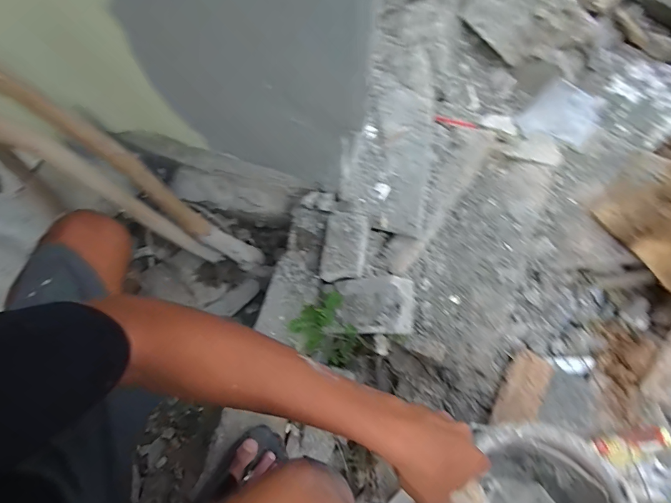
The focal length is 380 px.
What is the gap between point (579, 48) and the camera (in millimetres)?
750

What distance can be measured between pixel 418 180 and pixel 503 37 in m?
0.336

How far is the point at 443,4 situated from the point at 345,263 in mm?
590

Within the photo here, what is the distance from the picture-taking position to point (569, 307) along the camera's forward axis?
670mm

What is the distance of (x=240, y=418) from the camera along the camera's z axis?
659 mm

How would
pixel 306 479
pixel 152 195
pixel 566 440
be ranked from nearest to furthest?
pixel 306 479
pixel 566 440
pixel 152 195

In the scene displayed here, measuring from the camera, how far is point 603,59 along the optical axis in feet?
2.412

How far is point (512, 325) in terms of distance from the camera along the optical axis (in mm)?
657

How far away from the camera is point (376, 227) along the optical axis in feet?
2.479

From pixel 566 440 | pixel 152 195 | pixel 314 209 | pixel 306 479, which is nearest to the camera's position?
pixel 306 479

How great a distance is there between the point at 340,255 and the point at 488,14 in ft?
1.869

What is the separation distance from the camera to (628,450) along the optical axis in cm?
57.6

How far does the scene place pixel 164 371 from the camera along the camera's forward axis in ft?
0.976

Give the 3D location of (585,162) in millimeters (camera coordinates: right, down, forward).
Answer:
(463, -164, 688)

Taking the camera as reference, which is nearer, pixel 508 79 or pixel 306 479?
pixel 306 479

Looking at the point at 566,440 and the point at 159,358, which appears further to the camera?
the point at 566,440

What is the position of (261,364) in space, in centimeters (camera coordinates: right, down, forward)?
(-6.1, 9.4, 31.9)

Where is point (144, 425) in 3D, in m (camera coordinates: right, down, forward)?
(-0.425, 0.388, 0.861)

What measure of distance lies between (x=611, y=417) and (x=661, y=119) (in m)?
0.529

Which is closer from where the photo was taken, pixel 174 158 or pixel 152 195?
pixel 152 195

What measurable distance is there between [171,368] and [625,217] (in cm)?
71.4

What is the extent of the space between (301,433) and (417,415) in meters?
0.481

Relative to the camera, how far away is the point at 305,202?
78.0 centimetres
